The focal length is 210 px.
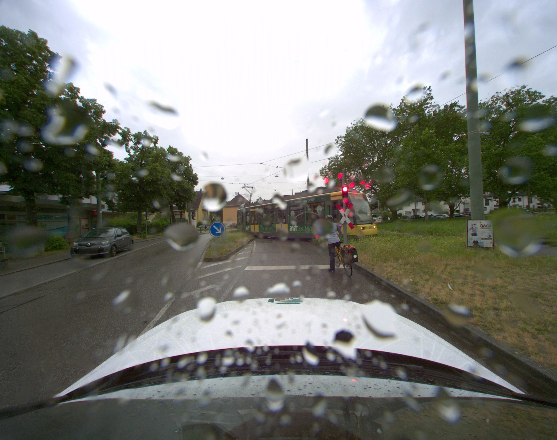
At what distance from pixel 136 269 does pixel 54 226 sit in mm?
20073

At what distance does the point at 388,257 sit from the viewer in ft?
21.8

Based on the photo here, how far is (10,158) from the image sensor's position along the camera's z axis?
36.2ft

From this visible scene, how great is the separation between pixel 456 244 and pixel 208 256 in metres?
9.08

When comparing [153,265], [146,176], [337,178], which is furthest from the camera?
[337,178]

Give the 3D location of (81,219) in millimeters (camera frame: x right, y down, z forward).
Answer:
(-21303, 114, 22133)

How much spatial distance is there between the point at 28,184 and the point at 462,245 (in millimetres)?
22237

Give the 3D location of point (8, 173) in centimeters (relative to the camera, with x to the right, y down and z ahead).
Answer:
(-1569, -257, 1194)

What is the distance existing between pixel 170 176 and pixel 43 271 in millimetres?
16973

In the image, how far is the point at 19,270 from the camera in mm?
7807

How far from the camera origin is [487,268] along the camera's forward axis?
5.17m

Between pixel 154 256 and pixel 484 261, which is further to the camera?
pixel 154 256

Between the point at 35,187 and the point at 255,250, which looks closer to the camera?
the point at 255,250

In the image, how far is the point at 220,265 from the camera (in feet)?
23.0

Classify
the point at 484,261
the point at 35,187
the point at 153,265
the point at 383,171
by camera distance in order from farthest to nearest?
the point at 383,171, the point at 35,187, the point at 153,265, the point at 484,261

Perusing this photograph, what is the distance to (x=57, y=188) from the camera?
1375 cm

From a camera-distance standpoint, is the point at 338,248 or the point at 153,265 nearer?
the point at 338,248

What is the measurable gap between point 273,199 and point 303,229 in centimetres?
473

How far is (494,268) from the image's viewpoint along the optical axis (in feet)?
16.9

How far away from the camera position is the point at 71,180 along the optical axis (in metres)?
13.3

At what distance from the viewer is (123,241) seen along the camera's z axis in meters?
12.3

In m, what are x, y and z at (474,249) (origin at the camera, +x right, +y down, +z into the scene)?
(6.04, 0.97, 6.54)

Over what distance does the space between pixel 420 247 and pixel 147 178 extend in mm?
22837
